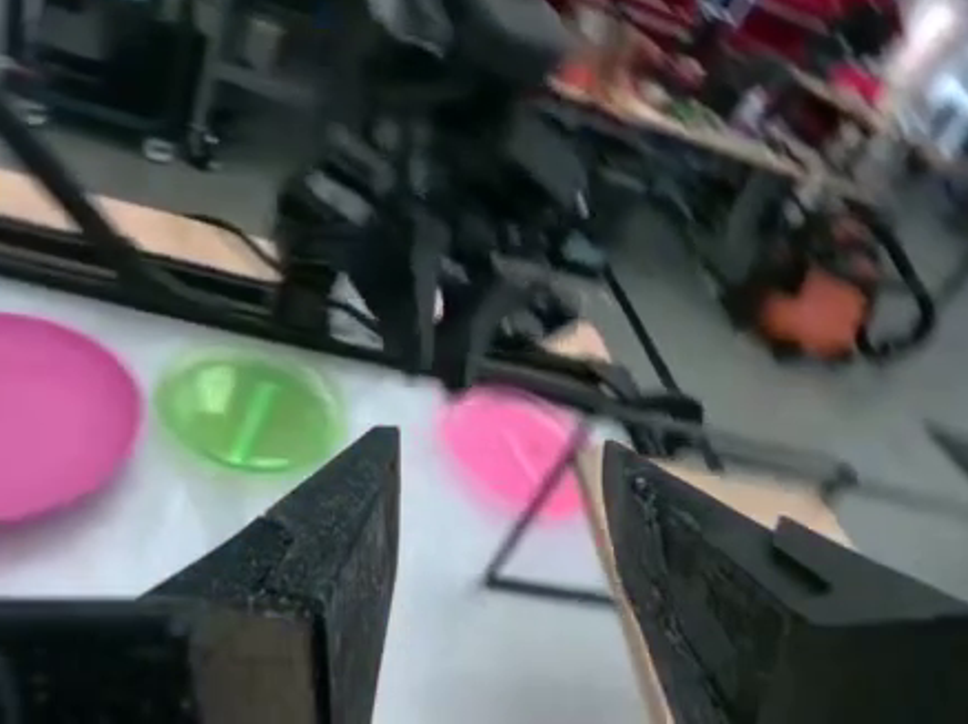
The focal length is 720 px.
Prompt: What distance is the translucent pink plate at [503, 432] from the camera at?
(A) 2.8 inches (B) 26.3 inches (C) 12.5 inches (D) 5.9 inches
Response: (B)

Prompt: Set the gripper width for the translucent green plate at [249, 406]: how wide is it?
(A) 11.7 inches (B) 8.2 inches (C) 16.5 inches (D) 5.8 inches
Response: (D)

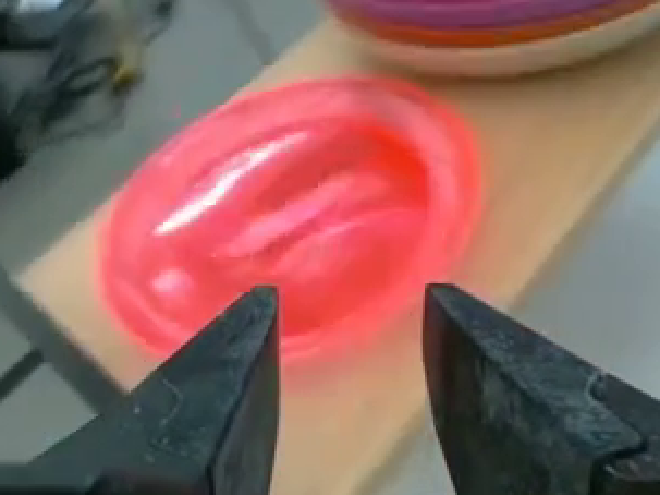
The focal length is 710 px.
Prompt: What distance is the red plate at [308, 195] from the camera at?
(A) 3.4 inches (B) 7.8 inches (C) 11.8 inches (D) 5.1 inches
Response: (C)

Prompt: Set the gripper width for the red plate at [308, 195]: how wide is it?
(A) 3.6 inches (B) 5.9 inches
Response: (B)

